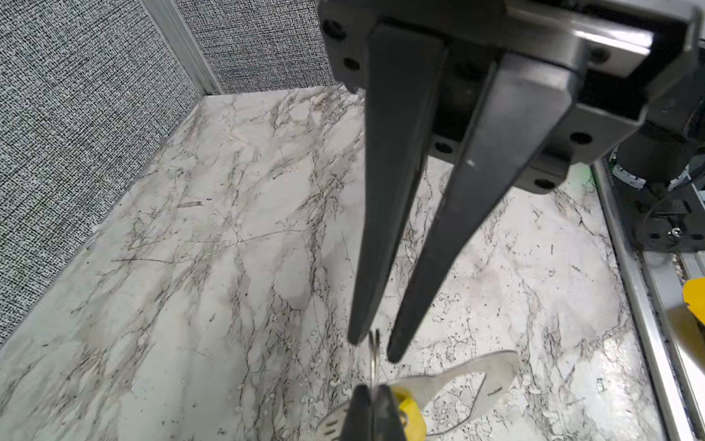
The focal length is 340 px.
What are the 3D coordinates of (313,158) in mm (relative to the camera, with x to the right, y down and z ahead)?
(-58, -90, 534)

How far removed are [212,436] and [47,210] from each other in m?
0.435

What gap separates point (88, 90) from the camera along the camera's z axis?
0.586 metres

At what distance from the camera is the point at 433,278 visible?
0.286 ft

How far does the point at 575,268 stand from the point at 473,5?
32.9 cm

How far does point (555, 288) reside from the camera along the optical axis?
1.064 feet

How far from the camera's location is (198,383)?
36.1cm

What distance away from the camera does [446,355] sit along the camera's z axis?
0.314 meters

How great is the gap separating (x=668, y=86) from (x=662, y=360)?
0.283 metres

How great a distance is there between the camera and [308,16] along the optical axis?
0.644 m

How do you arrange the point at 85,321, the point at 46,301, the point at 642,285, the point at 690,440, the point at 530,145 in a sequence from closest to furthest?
the point at 530,145 → the point at 690,440 → the point at 642,285 → the point at 85,321 → the point at 46,301

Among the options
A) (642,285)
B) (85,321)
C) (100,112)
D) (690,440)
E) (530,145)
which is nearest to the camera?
(530,145)

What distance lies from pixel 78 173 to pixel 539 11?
2.268 feet

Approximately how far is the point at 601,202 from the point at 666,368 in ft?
0.552

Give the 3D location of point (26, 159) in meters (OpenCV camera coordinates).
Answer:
(-0.465, -0.082, 0.513)

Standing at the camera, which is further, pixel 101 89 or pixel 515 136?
pixel 101 89

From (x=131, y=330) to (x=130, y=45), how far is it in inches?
19.74

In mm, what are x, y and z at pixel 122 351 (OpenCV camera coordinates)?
(-260, 138, 408)

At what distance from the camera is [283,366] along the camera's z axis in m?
0.348

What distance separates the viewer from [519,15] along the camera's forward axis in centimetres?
8.2

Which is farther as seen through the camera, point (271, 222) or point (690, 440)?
point (271, 222)

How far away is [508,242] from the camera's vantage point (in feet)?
1.199

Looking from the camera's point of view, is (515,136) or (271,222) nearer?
(515,136)
